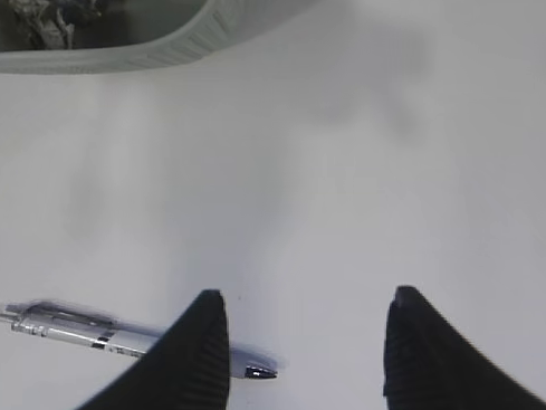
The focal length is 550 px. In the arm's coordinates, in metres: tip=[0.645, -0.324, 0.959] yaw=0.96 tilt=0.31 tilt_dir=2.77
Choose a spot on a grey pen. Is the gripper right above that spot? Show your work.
Grey pen: pixel (74, 324)
Spot straight below the gripper: (322, 196)
Error right in the picture ≈ -0.129 m
Error up in the picture ≈ -0.066 m
Picture right, in the arm's axes = (cos(yaw), sin(yaw)) = (cos(0.96), sin(0.96)) = (0.574, 0.819)
Picture up, in the arm's axes = (-sin(yaw), cos(yaw)) = (-0.819, 0.574)
Move = error right × picture right + error up × picture up = -0.129 × (0.574, 0.819) + (-0.066) × (-0.819, 0.574) = (-0.020, -0.144) m
New position = tip + move = (0.645, -0.324) + (-0.020, -0.144) = (0.625, -0.468) m
Distance to move = √((-0.020)² + (-0.144)²) = 0.145 m
Lined up (within 0.02 m)? 0.145 ≥ 0.02, so no
